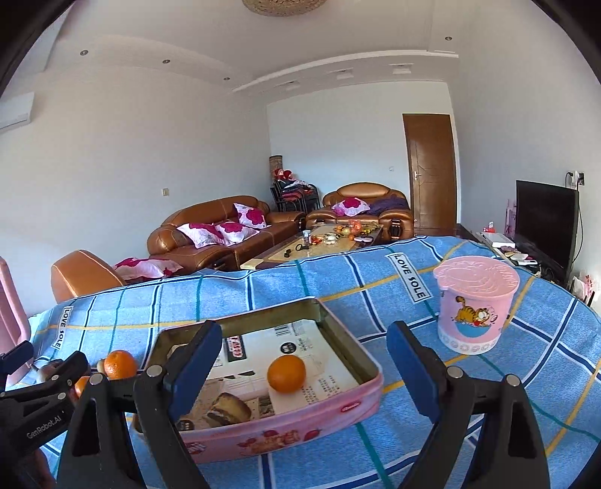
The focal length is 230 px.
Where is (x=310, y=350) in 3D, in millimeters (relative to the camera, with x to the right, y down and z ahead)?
(8, 104, 248)

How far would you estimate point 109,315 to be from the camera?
273 mm

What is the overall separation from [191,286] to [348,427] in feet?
0.935

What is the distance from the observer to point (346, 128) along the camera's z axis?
12.008 ft

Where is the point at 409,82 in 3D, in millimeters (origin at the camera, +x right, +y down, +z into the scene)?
(1933, -3188, 2923)

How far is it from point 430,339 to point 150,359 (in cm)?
31.0

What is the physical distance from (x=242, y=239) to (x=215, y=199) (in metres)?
1.092

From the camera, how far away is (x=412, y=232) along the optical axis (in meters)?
2.902

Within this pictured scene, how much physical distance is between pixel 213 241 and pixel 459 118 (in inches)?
164.11

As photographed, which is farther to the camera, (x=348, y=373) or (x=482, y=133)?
(x=482, y=133)

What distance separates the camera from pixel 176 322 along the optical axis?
282mm

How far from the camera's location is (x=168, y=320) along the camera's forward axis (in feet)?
0.929

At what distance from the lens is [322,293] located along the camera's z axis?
0.314 m

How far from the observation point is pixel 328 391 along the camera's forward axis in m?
0.189

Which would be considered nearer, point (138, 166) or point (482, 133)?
point (138, 166)

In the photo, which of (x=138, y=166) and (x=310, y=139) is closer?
(x=138, y=166)

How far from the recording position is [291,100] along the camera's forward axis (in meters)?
3.800
